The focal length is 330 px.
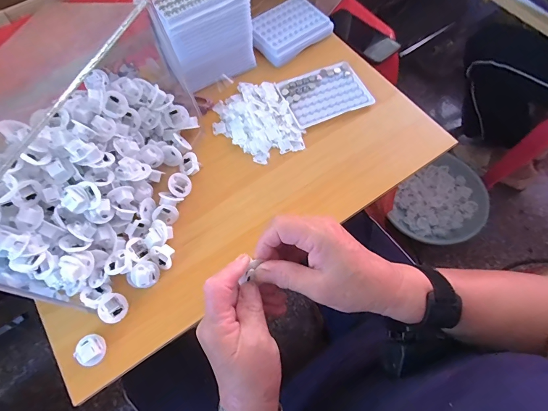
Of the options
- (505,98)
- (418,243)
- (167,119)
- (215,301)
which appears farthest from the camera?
(418,243)

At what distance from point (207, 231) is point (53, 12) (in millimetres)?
312

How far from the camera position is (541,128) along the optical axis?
0.818 metres

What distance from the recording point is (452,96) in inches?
50.78

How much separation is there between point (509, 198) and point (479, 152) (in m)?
0.173

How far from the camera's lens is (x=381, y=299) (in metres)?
0.281

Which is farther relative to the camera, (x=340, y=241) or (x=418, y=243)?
(x=418, y=243)

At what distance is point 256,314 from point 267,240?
6.2cm

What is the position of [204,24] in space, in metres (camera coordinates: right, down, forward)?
(-0.098, -0.252, 0.457)

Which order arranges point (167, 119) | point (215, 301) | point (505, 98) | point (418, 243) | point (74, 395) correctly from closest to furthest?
point (215, 301) < point (74, 395) < point (167, 119) < point (505, 98) < point (418, 243)

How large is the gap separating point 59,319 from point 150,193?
0.602ft

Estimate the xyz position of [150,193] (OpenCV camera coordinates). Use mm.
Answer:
(-165, -15, 435)

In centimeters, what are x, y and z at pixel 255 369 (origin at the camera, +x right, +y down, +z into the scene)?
(-1.5, 12.6, 25.5)

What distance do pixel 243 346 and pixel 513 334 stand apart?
0.248m

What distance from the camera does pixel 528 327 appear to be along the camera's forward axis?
1.005 ft

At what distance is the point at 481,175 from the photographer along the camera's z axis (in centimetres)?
107.2

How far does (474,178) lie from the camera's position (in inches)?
38.84

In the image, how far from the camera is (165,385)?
1.564 feet

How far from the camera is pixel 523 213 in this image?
103.2cm

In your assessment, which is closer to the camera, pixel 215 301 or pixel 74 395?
pixel 215 301

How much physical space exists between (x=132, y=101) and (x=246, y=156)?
17.0 cm

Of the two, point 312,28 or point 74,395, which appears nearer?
point 74,395

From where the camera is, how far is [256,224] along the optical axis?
1.512 feet
